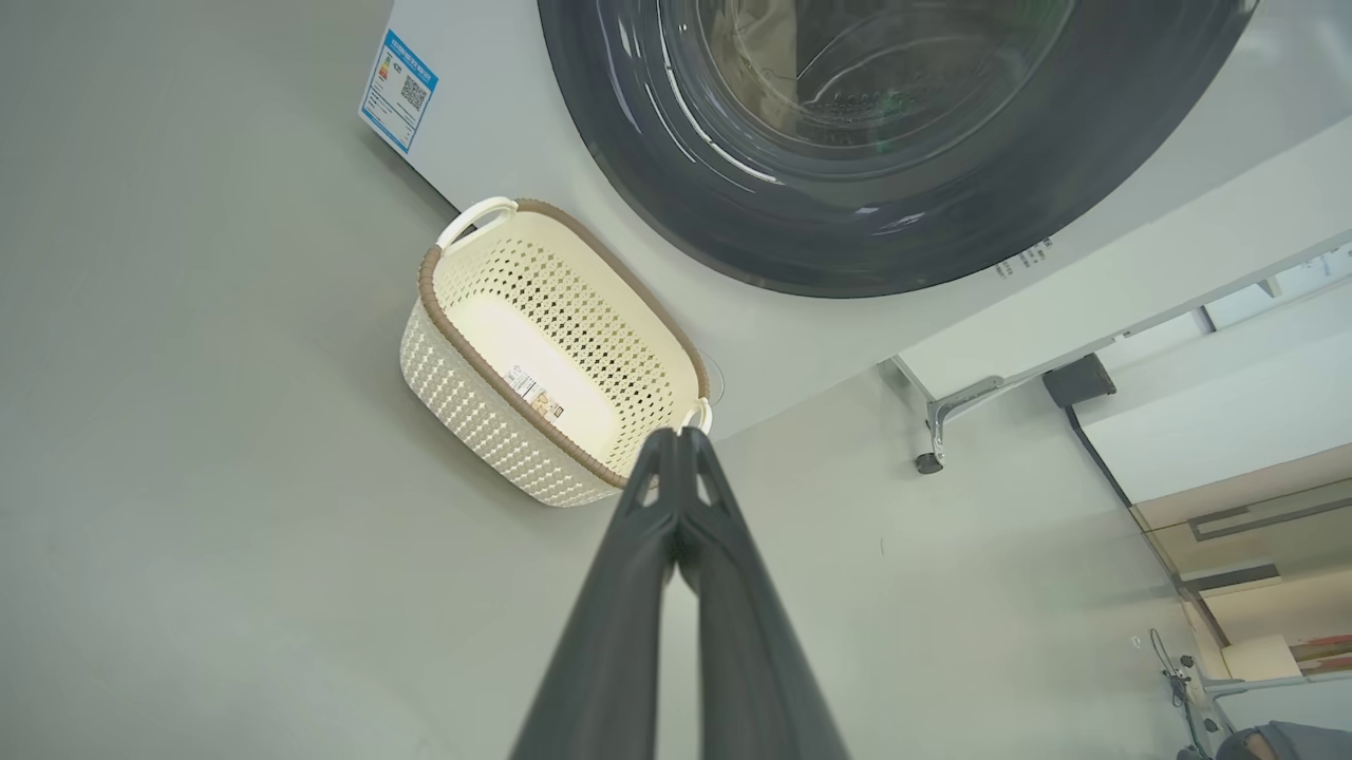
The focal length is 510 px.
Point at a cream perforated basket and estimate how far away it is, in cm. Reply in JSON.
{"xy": [551, 362], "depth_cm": 62.5}
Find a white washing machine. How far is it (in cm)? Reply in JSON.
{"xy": [936, 183], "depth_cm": 41.4}
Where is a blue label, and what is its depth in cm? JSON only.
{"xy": [401, 88], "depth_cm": 53.2}
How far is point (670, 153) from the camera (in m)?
0.449
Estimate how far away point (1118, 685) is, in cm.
160.3
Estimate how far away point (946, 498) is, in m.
1.285
